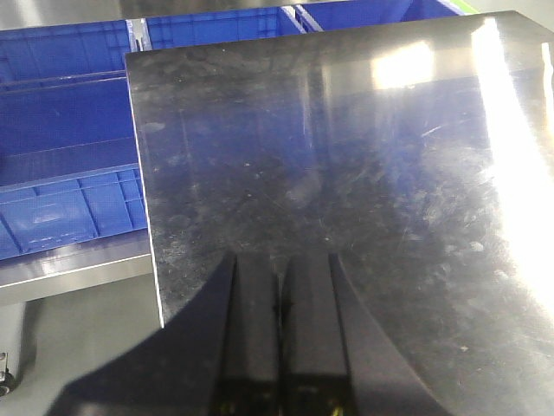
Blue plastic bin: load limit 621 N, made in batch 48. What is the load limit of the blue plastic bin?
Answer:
The load limit of the blue plastic bin is 621 N.
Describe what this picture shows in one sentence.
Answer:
Dark gripper fingers reach over a shiny, scuffed metal tabletop, with blue plastic bins on a metal surface beside it.
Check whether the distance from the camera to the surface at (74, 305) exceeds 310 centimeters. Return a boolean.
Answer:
false
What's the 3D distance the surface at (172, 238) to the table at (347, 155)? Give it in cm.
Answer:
18.0 centimeters
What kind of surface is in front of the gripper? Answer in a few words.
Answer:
A shiny, scuffed metal tabletop
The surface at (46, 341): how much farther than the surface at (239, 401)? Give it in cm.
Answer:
111.4 centimeters
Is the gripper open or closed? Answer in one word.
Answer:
Closed
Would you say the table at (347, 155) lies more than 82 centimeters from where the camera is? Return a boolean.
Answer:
false
